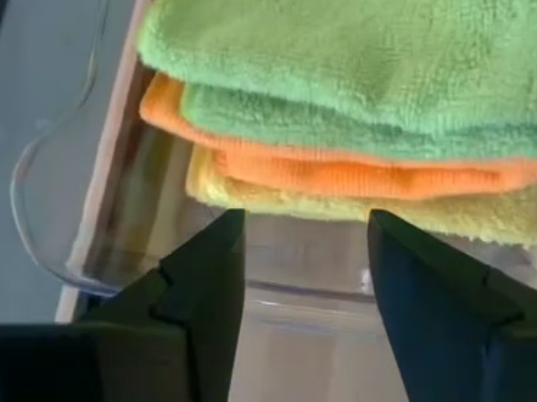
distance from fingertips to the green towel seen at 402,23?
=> 3.0 in
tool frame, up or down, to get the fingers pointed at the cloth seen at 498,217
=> down
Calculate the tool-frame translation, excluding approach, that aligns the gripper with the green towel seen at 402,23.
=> 1.3 in to the right; 1.7 in up
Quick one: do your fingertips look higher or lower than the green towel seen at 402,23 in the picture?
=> lower
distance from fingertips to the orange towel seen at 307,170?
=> 2.5 in
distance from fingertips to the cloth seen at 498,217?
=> 3.8 in
